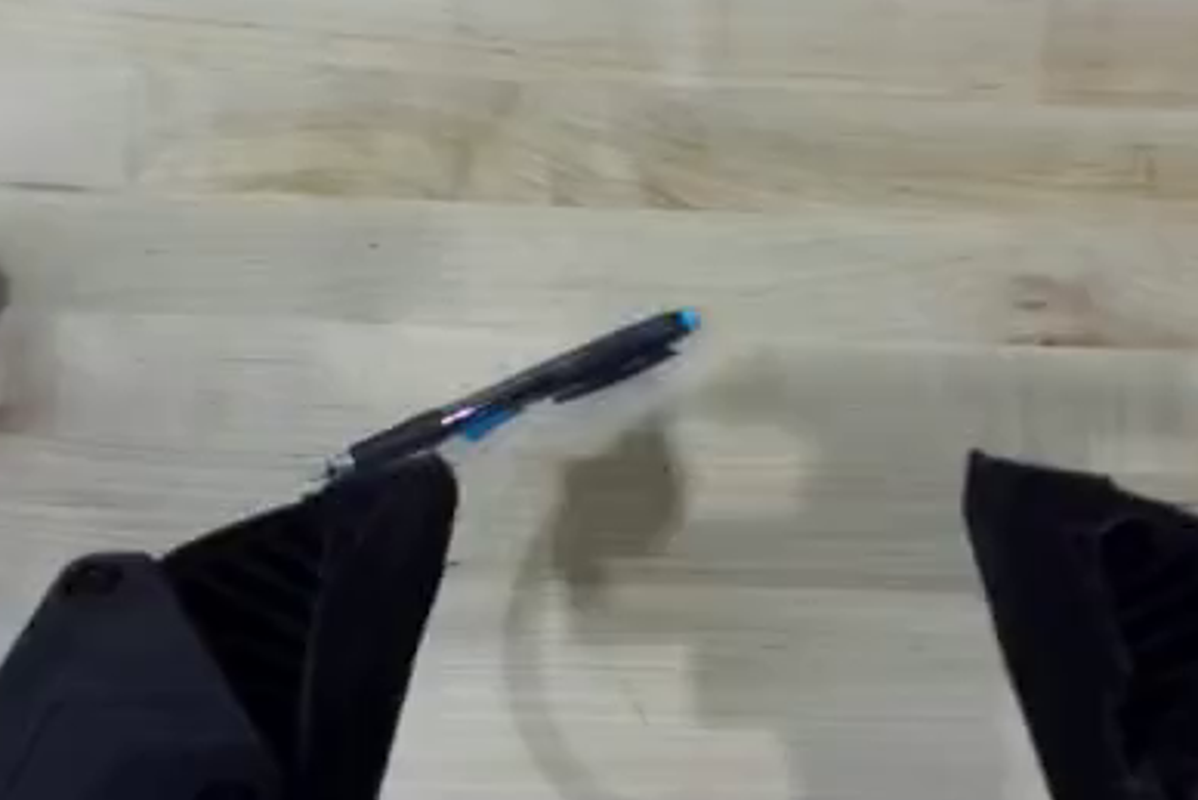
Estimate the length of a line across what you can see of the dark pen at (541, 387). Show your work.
Physical size ≈ 14.5 cm
Opposite edges: (328, 478), (700, 321)
Apparent size = √((700 − 328)² + (478 − 321)²) = 404 px
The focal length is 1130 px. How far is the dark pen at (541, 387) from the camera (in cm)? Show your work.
Distance = focal length × physical size / apparent size = 1130 × 14.5 / 404 = 40.6 cm
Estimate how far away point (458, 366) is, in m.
0.41
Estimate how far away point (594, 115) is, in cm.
41.6
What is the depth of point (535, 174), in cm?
41.4
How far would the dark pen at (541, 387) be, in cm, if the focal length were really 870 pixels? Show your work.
Distance = focal length × physical size / apparent size = 870 × 14.5 / 404 = 31.2 cm
